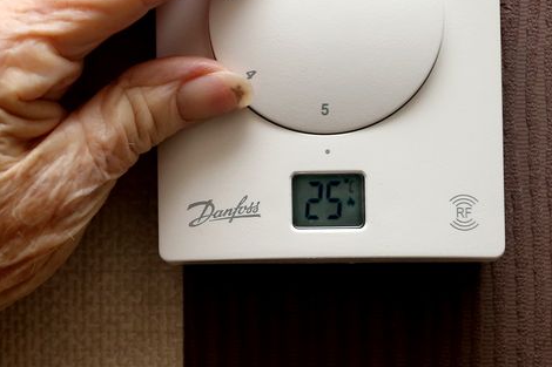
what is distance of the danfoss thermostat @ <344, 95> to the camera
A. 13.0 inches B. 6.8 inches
A
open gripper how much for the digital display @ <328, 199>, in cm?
1.7 centimetres
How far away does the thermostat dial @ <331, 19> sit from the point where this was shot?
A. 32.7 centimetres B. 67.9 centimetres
A
